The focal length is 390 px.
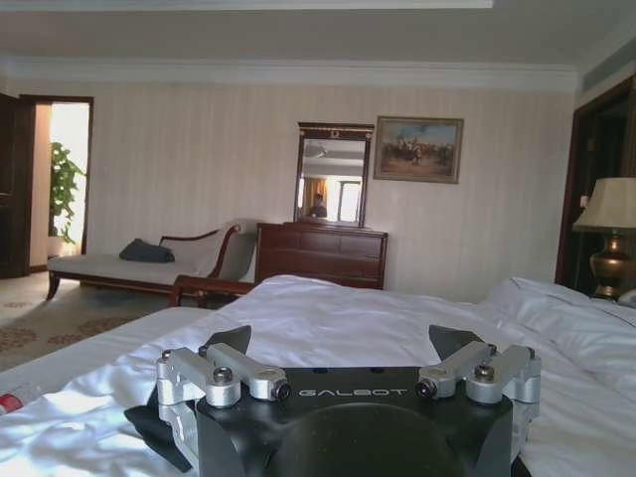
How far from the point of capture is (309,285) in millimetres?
1760

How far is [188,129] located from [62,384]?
3459mm

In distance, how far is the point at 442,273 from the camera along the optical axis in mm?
3706

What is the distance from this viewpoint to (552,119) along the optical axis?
350.4 cm

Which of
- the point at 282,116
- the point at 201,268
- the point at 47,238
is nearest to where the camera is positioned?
the point at 201,268

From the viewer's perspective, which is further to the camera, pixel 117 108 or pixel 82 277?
pixel 117 108

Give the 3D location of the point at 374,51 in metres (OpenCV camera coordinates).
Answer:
(0.490, -1.702, 3.472)

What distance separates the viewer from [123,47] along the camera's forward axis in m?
3.774

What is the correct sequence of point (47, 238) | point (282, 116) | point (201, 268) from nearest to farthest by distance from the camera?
point (201, 268), point (282, 116), point (47, 238)

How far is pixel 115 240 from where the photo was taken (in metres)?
4.208

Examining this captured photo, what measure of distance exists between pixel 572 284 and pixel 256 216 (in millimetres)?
2954

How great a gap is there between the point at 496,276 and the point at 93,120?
4419mm

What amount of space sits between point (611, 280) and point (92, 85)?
4.944 m

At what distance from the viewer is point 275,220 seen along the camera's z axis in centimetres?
393.8

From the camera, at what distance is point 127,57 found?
399.5cm

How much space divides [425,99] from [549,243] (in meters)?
1.744

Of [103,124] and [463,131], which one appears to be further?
[103,124]

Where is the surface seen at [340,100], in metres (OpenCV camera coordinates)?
(0.207, -1.374, 3.796)

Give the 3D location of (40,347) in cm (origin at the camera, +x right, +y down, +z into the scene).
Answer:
(-172.6, 65.0, 241.0)

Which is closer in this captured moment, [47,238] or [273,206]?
[273,206]

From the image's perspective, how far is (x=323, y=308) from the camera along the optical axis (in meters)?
1.347

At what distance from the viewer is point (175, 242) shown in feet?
13.147

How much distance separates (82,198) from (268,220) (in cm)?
231.3
